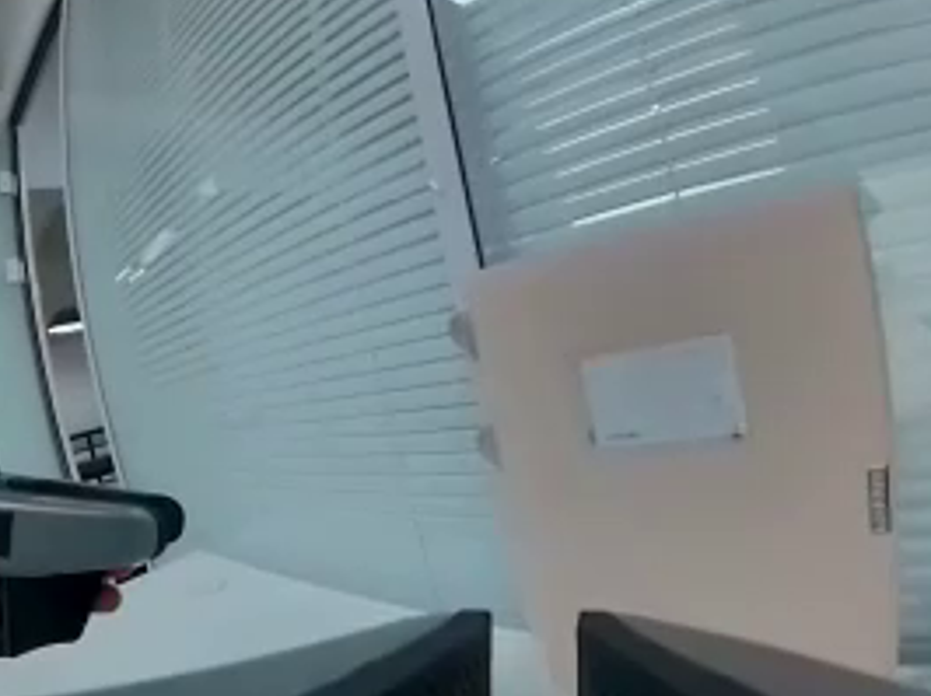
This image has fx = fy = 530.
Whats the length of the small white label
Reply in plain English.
Around 86 mm long.
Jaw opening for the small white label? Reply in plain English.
Just about 52 mm.
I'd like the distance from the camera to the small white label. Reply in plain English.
The camera is 280 mm from the small white label.
